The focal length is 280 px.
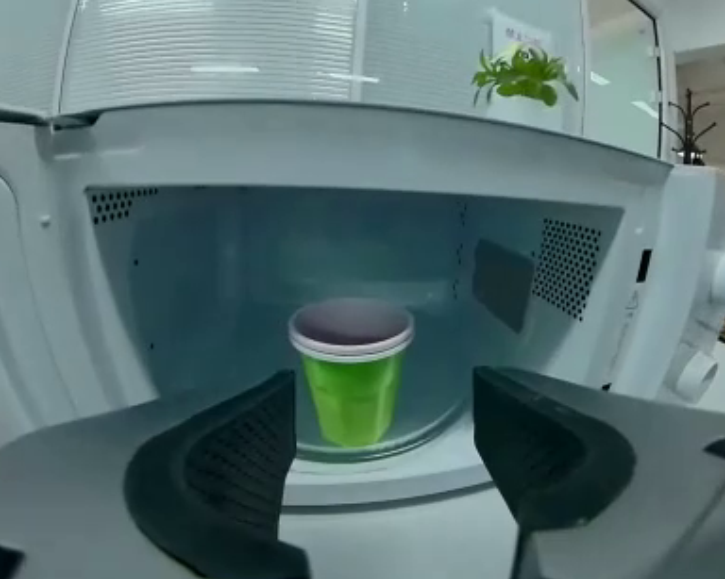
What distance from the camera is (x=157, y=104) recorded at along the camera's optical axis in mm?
84

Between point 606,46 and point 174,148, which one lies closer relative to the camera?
point 174,148

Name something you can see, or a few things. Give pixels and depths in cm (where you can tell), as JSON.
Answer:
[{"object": "white microwave", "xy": [671, 304]}, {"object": "green cup", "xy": [348, 372], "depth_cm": 16.8}]

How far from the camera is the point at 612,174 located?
10.8 cm

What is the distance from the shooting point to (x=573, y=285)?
177 millimetres

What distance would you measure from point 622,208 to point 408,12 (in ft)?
3.732

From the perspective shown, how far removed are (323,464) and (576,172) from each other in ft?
0.796

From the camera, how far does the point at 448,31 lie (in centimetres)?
77.4

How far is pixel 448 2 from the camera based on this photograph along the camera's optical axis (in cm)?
72.3

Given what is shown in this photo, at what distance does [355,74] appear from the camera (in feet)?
2.618

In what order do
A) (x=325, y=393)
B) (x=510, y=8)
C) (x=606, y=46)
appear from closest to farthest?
(x=325, y=393)
(x=510, y=8)
(x=606, y=46)

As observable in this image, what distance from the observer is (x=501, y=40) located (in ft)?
2.647

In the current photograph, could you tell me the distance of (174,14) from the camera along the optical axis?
23.75 inches

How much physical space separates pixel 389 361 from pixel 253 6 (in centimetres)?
115.8

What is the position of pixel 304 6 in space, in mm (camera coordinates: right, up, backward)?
(-224, 945, -674)

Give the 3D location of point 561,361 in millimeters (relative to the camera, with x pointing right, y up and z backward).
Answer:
(149, -60, -190)

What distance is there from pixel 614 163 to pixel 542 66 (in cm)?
20.8
